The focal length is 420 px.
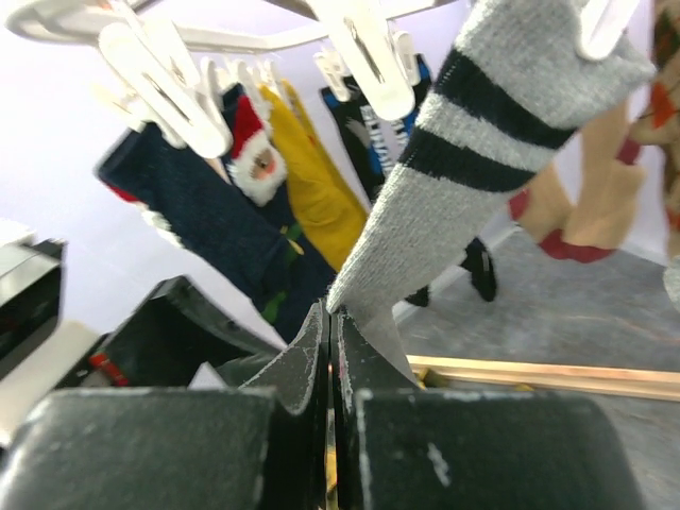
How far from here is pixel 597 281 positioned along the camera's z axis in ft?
2.025

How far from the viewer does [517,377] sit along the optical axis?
527 mm

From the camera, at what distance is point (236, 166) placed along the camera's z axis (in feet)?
1.057

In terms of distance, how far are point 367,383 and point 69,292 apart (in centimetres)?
59.2

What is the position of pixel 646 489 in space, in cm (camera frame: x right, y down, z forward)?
(30.9, 23.3, 41.2)

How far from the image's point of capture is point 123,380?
0.190 meters

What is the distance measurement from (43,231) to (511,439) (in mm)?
604

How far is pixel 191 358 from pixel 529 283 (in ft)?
1.922

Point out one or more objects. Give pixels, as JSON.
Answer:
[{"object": "clip", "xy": [605, 21]}]

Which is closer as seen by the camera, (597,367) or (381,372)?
(381,372)

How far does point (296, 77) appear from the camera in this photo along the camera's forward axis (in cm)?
56.2

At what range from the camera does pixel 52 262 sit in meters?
0.165

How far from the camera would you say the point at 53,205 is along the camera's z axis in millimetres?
498

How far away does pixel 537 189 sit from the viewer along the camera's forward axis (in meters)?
0.484

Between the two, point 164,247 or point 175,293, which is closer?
point 175,293

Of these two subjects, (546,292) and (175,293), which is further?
(546,292)

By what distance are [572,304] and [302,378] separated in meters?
0.631

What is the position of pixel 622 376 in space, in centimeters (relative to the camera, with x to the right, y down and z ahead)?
(32.0, 13.6, 46.3)
